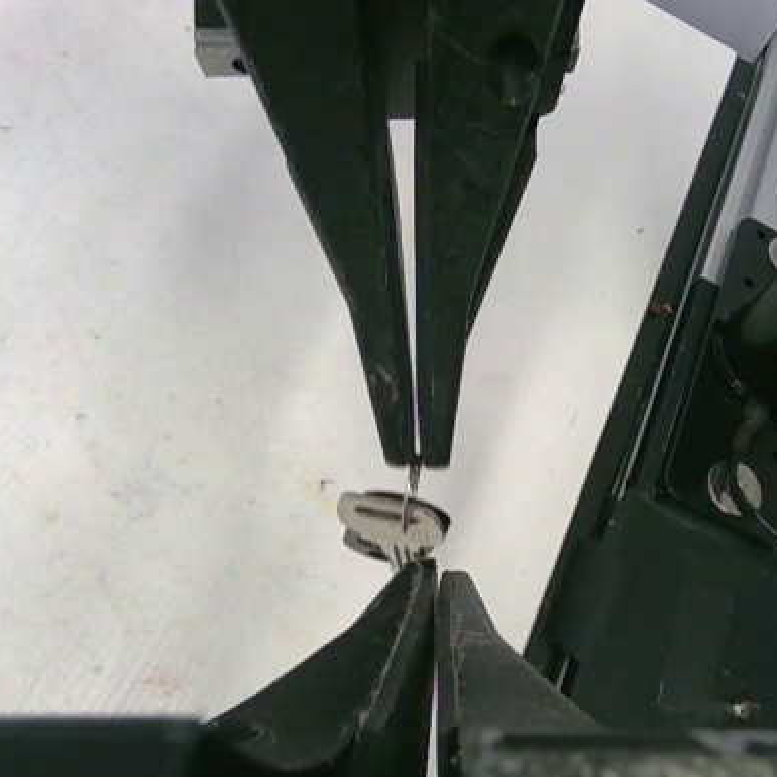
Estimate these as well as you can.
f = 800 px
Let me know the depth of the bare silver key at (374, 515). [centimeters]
18 centimeters
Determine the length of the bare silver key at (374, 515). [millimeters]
24 millimeters
